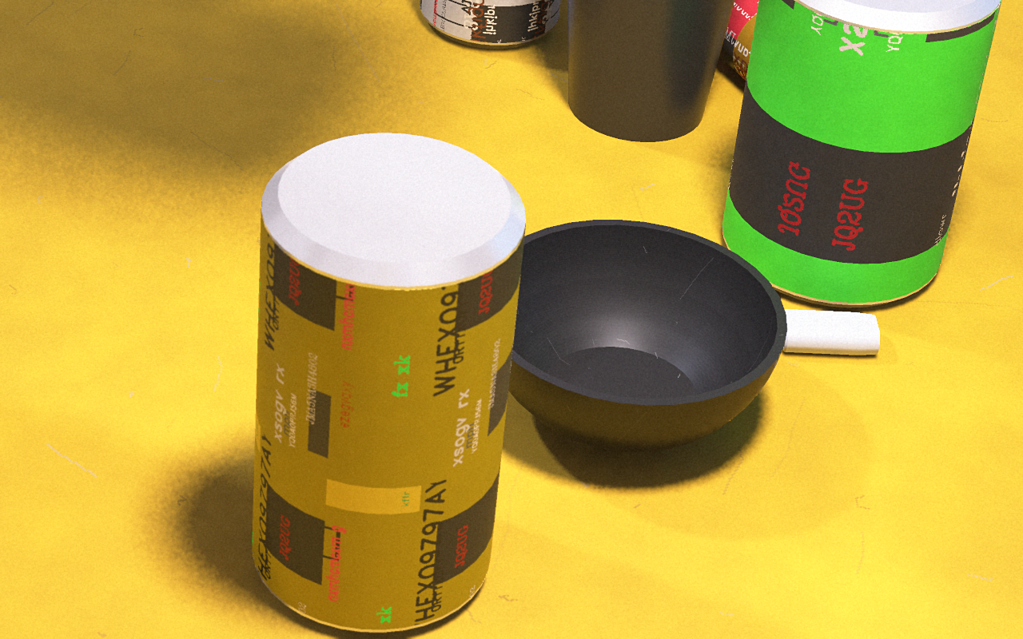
* **the bowl at pixel (639, 334) depth estimate:** 29.8 inches
* **line length the spot at (1019, 281) to the bowl at pixel (639, 334):** 5.6 inches
* **line length the can at pixel (382, 378) to the plug at pixel (831, 332):** 8.5 inches
* **range to the plug at pixel (831, 332):** 30.0 inches
* **the spot at (301, 53) vs the spot at (308, 544) farther:** the spot at (301, 53)
* **the spot at (513, 622) distance from the spot at (525, 309):** 4.8 inches
* **depth at the can at pixel (382, 378):** 23.4 inches
* **estimated depth of the spot at (513, 622):** 25.9 inches
